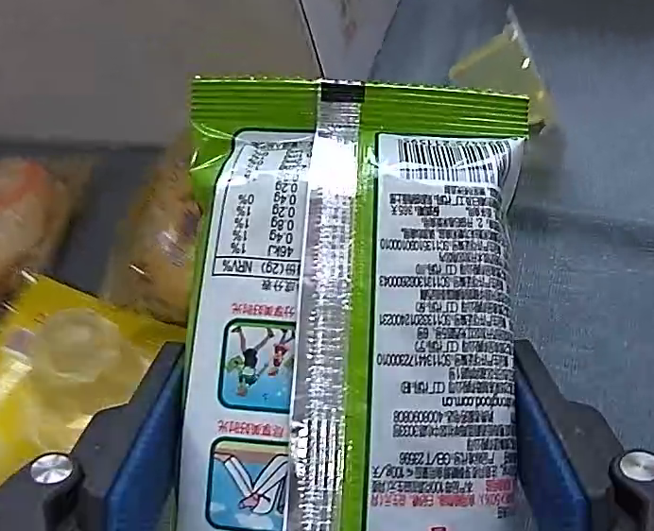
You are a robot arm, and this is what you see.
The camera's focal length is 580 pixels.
Operator: Between the spot at pixel [40, 72] and the spot at pixel [402, 480], which is nearer the lens?
Robot: The spot at pixel [402, 480]
Operator: Between the spot at pixel [421, 428] and the spot at pixel [263, 125], which is nearer the lens?
Robot: The spot at pixel [421, 428]
Operator: Between the spot at pixel [329, 153] and the spot at pixel [57, 158], which is nearer the lens?
Robot: The spot at pixel [329, 153]
Operator: What distance is the spot at pixel [301, 243] from the camera at (m)?
Robot: 0.113m
Operator: How far is the spot at pixel [329, 153] away from the spot at pixel [421, 428] (m)?
Robot: 0.060m
